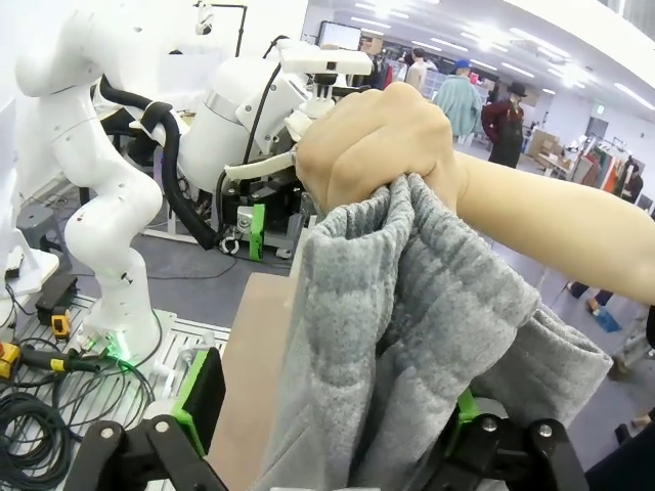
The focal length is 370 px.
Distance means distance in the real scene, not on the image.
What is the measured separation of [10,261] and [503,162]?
4049mm

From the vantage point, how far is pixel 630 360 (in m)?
1.970

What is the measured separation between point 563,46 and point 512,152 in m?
2.151

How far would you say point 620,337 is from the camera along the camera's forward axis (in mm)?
2499

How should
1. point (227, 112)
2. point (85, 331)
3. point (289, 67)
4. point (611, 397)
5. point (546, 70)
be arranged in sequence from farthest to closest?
point (546, 70) > point (611, 397) > point (85, 331) > point (227, 112) > point (289, 67)

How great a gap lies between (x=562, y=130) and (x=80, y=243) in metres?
6.967

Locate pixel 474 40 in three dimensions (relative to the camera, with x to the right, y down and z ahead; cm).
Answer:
(253.6, -374.6, 528.7)

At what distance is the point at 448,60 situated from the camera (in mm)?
5610

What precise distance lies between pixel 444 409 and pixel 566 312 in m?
3.335

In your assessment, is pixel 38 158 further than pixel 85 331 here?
Yes

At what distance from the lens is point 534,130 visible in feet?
18.077

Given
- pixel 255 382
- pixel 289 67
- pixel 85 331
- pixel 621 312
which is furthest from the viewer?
pixel 621 312

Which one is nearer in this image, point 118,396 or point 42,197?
point 118,396

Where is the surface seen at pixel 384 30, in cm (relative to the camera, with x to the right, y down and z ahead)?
(105.6, -420.7, 592.5)

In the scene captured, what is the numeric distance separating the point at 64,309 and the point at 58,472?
0.417 meters

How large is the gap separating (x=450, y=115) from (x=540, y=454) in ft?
12.947

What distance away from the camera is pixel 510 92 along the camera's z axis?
11.378ft

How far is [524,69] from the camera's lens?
16.913ft

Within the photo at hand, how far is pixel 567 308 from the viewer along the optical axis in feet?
9.064

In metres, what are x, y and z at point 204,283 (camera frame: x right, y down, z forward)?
(-0.768, 0.164, 2.234)

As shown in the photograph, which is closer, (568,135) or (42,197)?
(42,197)

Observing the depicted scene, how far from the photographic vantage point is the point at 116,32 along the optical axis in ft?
1.284

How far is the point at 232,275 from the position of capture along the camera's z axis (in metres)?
2.368
